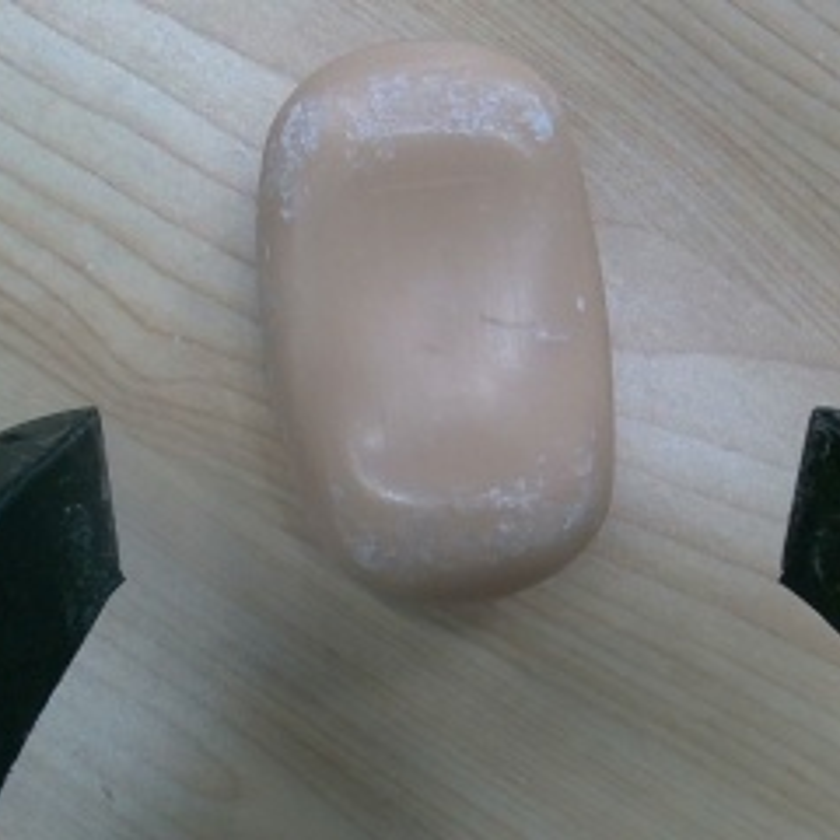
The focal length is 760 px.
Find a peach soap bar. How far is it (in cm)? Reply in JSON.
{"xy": [432, 292], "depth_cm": 11.9}
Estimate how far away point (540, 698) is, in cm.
14.7
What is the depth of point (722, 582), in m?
0.149
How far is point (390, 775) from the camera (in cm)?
14.6
